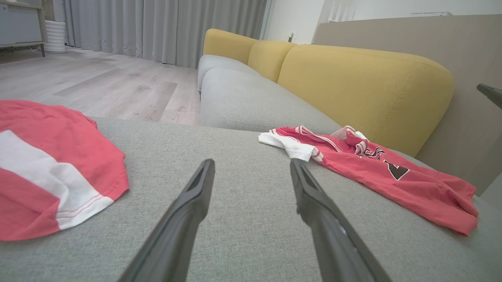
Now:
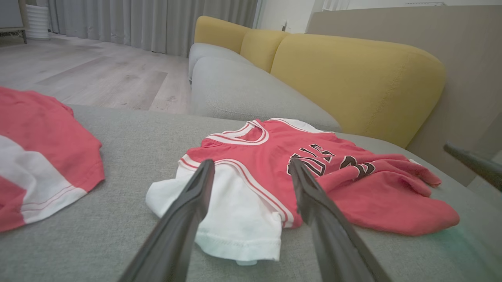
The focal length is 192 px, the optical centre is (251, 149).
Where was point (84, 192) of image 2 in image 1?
[111, 200]
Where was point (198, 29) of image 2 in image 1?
[207, 41]
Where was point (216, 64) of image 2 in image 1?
[225, 75]
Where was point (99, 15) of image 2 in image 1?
[113, 29]
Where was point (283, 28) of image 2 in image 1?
[289, 39]
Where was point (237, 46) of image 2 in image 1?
[244, 57]
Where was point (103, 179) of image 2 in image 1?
[128, 189]
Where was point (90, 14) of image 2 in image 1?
[104, 28]
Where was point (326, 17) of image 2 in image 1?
[332, 28]
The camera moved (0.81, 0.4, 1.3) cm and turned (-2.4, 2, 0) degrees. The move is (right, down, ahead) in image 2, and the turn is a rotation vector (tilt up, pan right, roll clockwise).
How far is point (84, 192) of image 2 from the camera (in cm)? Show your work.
Same point in image 1: (111, 200)
Lens distortion: too large to triangulate
Depth ≈ 17.1 cm
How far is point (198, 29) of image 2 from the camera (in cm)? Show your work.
Same point in image 1: (207, 41)
Lens distortion: small
With the camera's turn undone = (207, 41) rotated by (2.4, -2, 0) degrees = (199, 29)
Disparity in x = 199 - 198 = 1 px, too small to triangulate
Depth ≈ 240.7 cm
